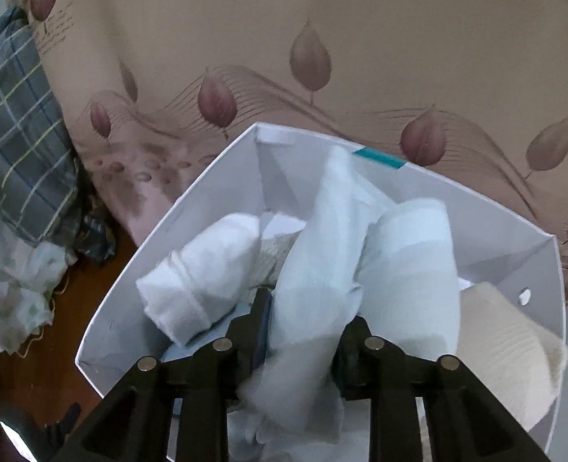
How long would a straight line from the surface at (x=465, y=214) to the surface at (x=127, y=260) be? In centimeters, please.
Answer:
Straight line: 98.4 centimeters.
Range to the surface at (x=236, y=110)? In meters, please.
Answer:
Around 0.345 meters.
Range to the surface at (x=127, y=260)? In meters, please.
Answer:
About 0.815 meters from the camera.
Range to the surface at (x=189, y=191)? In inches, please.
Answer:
6.3 inches from the camera.
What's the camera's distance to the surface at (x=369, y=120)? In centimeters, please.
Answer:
That's 27.2 centimeters.
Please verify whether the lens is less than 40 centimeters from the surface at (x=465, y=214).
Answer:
yep
